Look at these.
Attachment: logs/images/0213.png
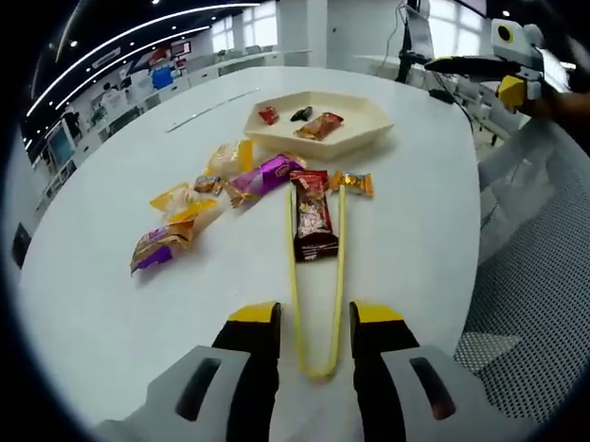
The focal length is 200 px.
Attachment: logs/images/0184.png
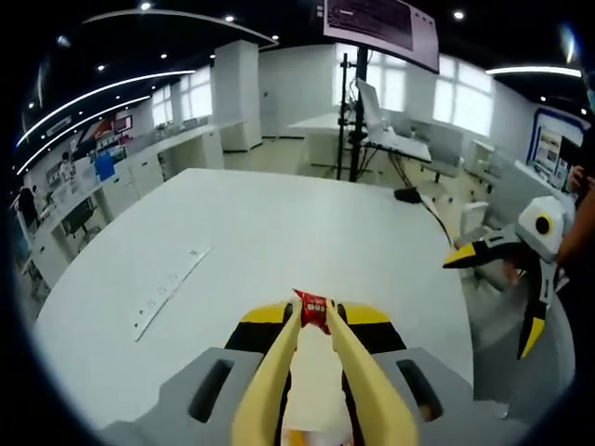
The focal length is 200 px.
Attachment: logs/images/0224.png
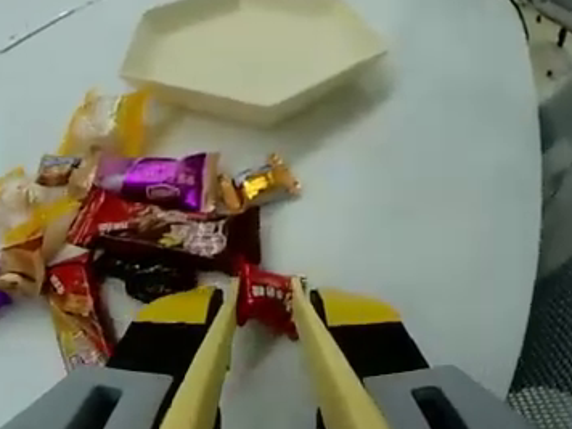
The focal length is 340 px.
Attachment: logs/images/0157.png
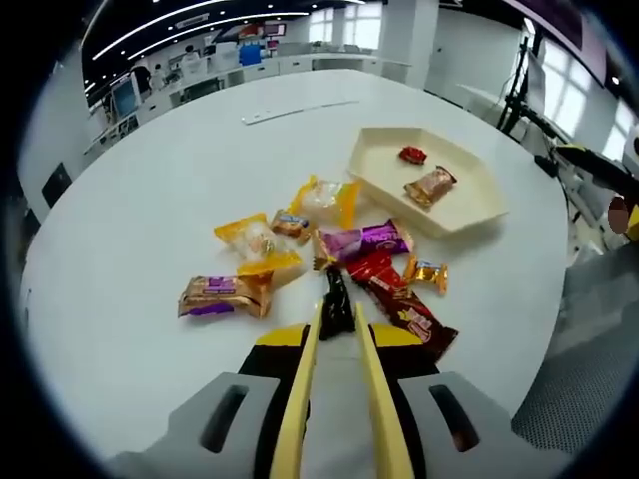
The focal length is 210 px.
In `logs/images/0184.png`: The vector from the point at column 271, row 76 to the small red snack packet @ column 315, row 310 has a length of 496.5 cm.
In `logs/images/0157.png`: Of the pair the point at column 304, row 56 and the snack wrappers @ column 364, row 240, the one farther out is the point at column 304, row 56.
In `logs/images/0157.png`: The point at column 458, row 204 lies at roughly 22.6 cm from the camera.
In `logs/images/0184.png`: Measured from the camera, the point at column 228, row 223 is 50.1 cm away.
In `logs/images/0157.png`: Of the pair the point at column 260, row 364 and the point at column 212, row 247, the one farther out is the point at column 212, row 247.
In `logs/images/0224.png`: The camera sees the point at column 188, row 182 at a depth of 17.1 cm.
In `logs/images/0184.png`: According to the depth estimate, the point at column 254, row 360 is 5.6 cm from the camera.
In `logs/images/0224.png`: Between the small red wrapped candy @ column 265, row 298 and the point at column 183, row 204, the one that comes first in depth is the small red wrapped candy @ column 265, row 298.
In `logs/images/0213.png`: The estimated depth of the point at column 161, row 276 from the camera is 14.5 cm.
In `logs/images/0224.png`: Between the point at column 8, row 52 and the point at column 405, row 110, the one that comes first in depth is the point at column 405, row 110.
